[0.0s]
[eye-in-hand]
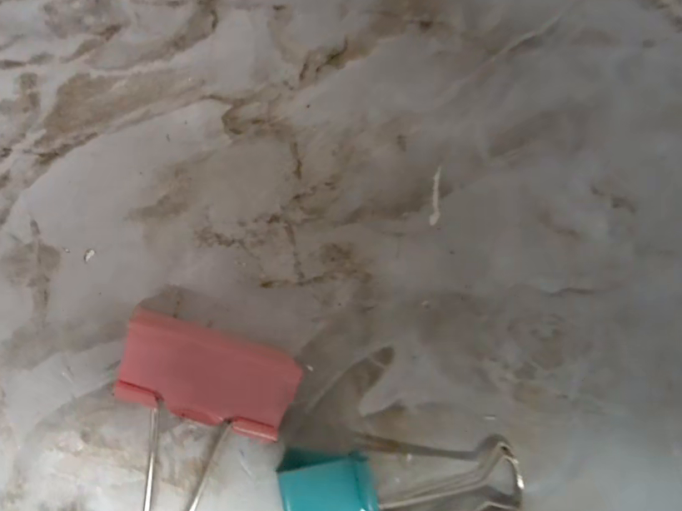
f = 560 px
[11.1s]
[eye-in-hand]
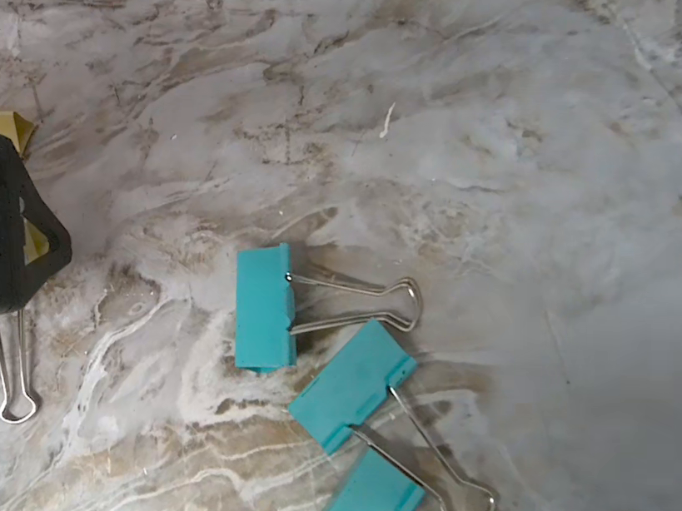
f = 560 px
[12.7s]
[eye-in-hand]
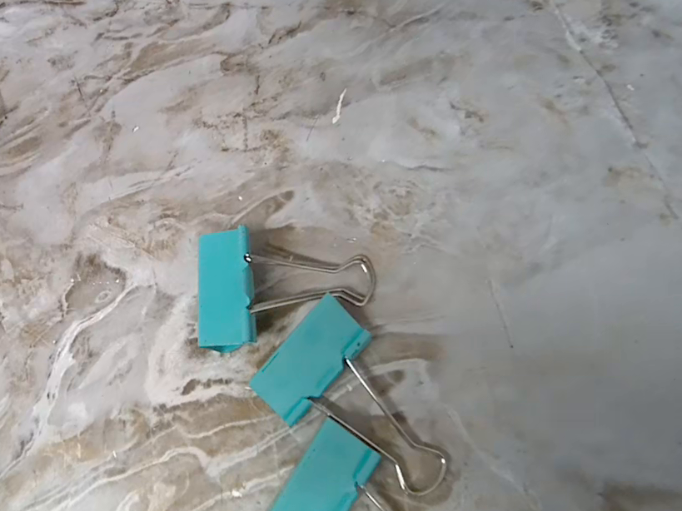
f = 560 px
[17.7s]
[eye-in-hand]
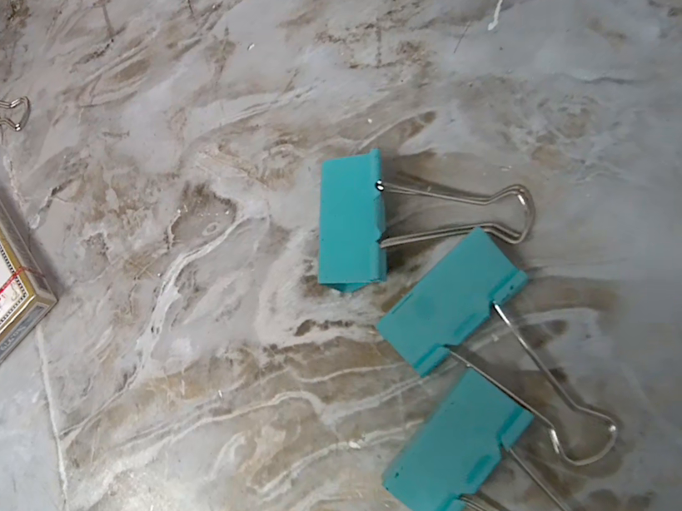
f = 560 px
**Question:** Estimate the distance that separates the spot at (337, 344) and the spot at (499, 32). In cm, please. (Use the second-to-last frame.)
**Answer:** 15.9

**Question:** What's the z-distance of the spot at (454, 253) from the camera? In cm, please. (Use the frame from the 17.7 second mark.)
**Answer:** 22.6

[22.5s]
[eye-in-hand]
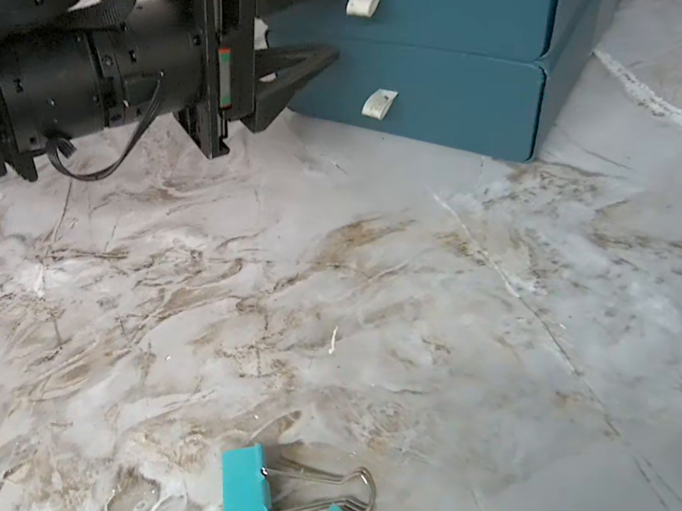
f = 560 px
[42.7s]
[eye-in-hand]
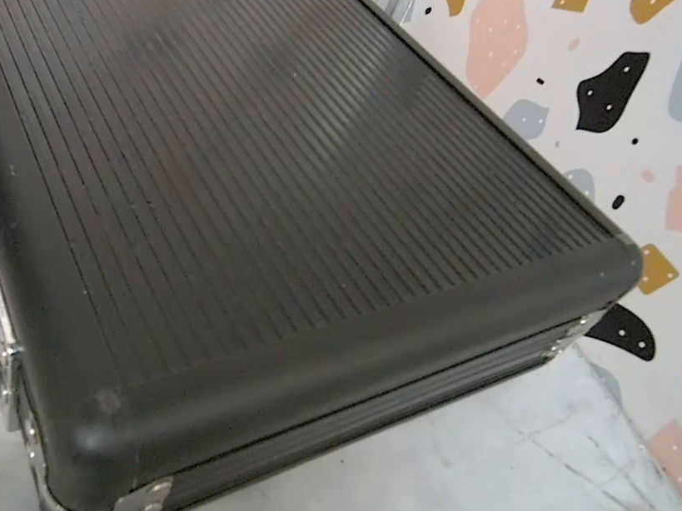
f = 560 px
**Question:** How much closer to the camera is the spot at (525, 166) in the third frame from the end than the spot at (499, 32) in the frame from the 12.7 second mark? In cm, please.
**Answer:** 5.1

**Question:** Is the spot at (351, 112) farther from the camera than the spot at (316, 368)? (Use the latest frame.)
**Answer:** yes

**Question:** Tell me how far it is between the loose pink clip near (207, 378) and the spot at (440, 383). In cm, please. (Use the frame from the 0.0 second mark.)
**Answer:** 7.5

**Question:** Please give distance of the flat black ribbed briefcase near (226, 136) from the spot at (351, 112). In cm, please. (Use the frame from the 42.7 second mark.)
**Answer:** 5.5

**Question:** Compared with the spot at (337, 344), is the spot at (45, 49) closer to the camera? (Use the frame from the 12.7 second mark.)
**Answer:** no

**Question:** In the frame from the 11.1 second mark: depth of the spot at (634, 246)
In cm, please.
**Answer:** 26.0

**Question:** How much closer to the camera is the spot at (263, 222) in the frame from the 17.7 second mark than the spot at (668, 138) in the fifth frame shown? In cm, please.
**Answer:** 13.6

